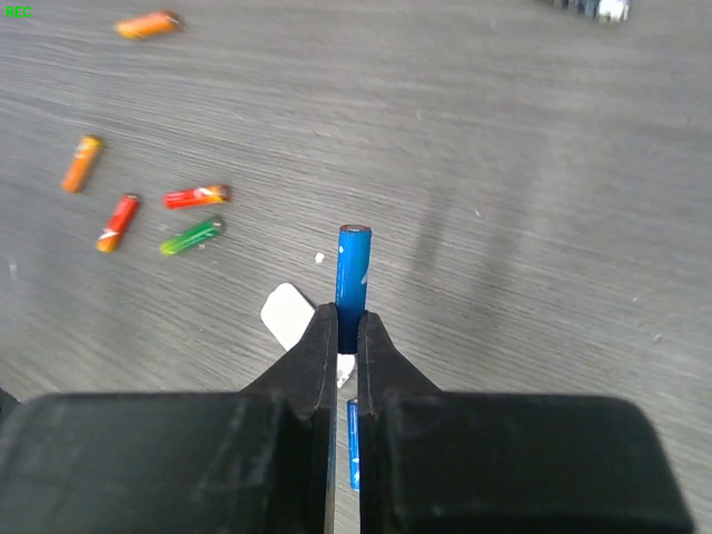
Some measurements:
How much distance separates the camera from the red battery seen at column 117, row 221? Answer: about 277 mm
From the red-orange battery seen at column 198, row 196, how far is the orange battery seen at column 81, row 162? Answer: about 111 mm
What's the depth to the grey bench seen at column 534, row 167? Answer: about 180 mm
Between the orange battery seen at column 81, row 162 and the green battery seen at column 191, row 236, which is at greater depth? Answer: the orange battery
